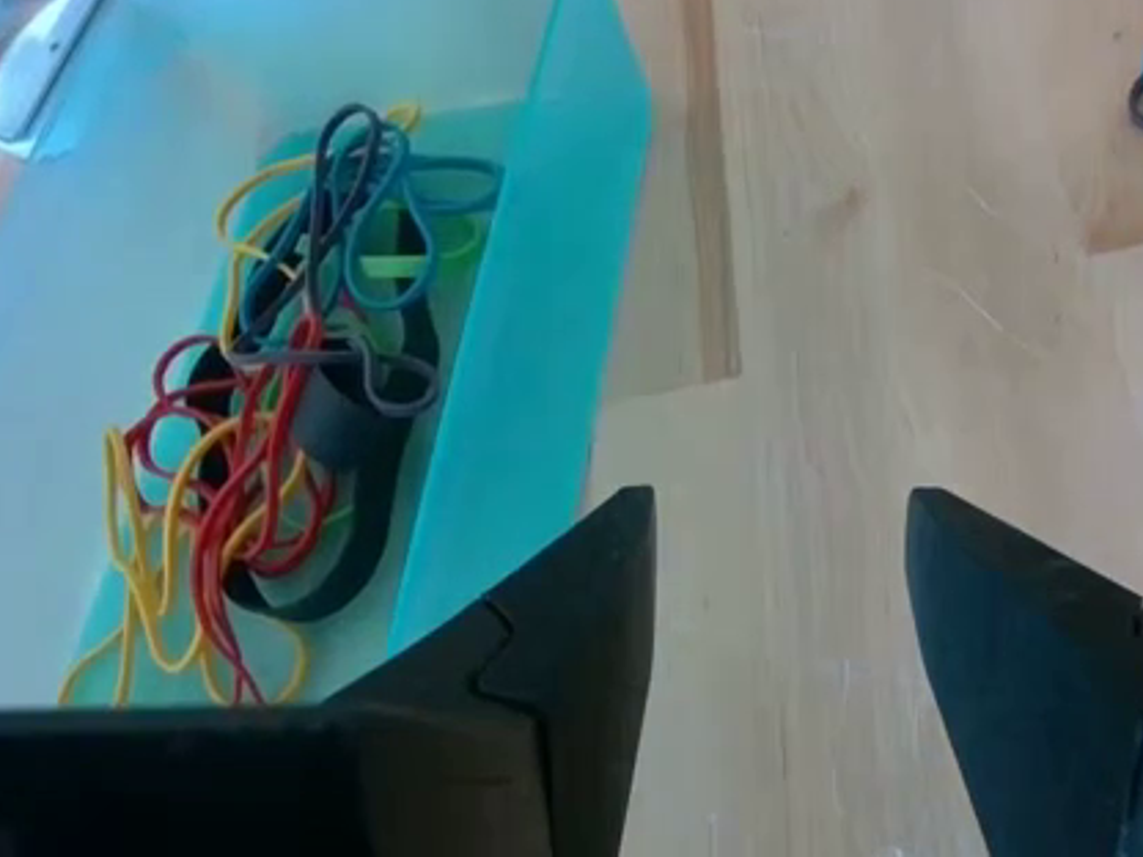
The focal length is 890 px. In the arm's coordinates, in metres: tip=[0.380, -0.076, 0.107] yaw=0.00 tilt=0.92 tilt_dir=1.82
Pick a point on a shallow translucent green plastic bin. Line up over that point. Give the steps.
Shallow translucent green plastic bin: pixel (449, 15)
Where the gripper would land: (891, 680)
Offset right in the image: about -0.108 m
Offset up in the image: about 0.194 m
Image right, in the arm's axes = (cos(yaw), sin(yaw)) = (cos(0.00), sin(0.00)) = (1.000, 0.000)
Image up, in the arm's axes = (-sin(yaw), cos(yaw)) = (0.000, 1.000)
Move = offset right * image right + offset up * image up = -0.108 * (1.000, 0.000) + 0.194 * (0.000, 1.000) = (-0.108, 0.194) m
Goal = tip + move = (0.380, -0.076) + (-0.108, 0.194) = (0.272, 0.118) m
Distance to move = sqrt((-0.108)^2 + 0.194^2) = 0.222 m
Lined up already (within 0.02 m)? 0.222 >= 0.02, so no
